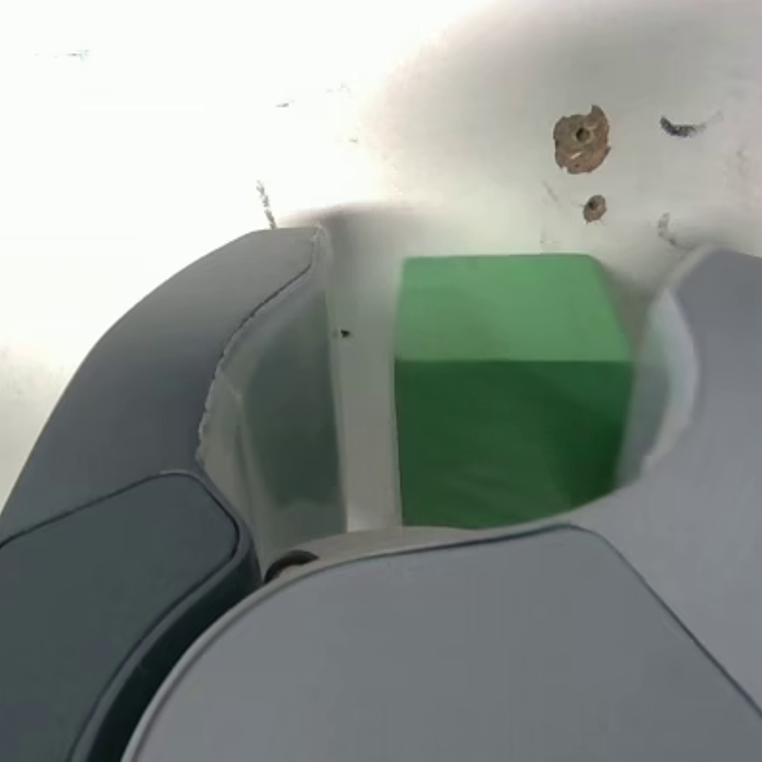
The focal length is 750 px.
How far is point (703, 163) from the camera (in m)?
0.141
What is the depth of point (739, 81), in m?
0.134
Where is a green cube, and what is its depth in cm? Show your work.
Position in the image: (508, 387)
Endpoints: (395, 391), (630, 391)
Apparent size = 630 − 395 = 235 px
True size ≈ 3.8 cm
Distance from the camera = focal length × true size ÷ apparent size = 750 × 3.8 ÷ 235 = 12.1 cm
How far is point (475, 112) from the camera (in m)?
0.142
